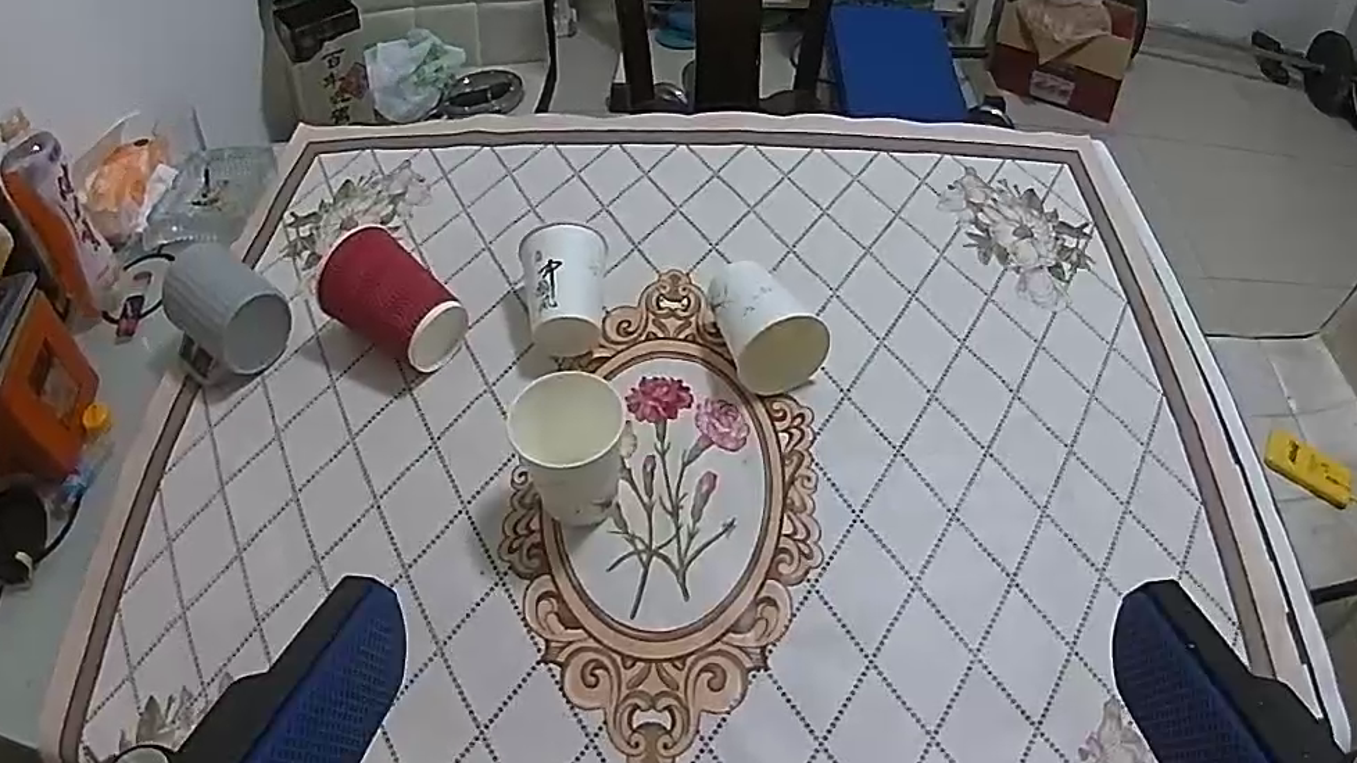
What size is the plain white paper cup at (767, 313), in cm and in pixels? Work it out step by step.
Physical size: about 10.2 cm
Edge pixels: (746, 262), (797, 386)
Size in the image = sqrt((797 - 746)^2 + (386 - 262)^2) = 134 px
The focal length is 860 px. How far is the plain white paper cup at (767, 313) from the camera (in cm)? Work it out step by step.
Depth = focal length * physical size / size in the image = 860 * 10.2 / 134 = 65.5 cm
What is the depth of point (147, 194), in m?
0.746
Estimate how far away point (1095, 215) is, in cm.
81.5
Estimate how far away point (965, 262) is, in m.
0.755
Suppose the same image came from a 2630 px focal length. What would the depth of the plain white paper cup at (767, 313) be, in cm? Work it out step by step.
Depth = focal length * physical size / size in the image = 2630 * 10.2 / 134 = 200.2 cm
